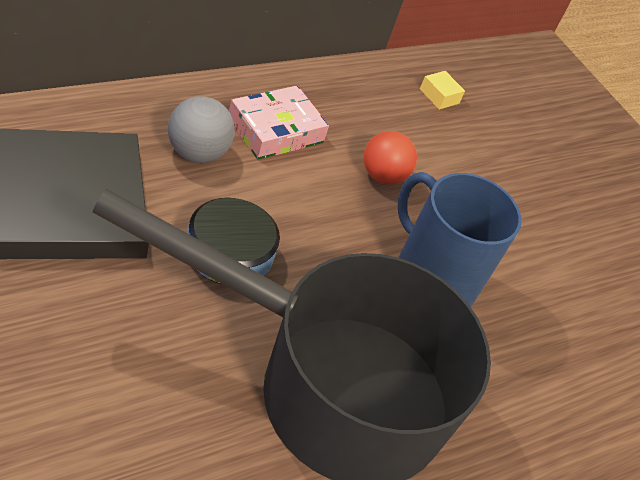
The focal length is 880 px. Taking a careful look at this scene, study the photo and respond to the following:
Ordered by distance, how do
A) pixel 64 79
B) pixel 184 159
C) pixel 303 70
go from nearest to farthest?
pixel 184 159 → pixel 303 70 → pixel 64 79

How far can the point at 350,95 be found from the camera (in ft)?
3.391

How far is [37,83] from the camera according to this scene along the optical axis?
4.358 ft

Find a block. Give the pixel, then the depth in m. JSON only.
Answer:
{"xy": [442, 90], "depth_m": 1.049}

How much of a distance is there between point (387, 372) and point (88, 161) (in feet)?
1.123

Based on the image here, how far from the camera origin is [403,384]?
0.779m

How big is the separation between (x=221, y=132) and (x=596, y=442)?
456mm

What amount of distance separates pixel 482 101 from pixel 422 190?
200 millimetres

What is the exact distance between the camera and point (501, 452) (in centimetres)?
76.3

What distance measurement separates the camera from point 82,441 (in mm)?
676

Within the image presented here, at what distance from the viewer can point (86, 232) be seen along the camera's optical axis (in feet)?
2.544

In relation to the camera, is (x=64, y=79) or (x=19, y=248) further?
(x=64, y=79)

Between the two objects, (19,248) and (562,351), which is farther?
(562,351)

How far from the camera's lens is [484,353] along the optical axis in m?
0.711

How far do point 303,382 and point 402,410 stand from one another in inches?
5.70

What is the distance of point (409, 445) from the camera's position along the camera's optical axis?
65.6 centimetres

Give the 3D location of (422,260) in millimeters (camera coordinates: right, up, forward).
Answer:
(95, -19, 812)

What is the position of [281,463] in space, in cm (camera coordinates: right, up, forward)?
(-3.1, -17.9, 70.5)
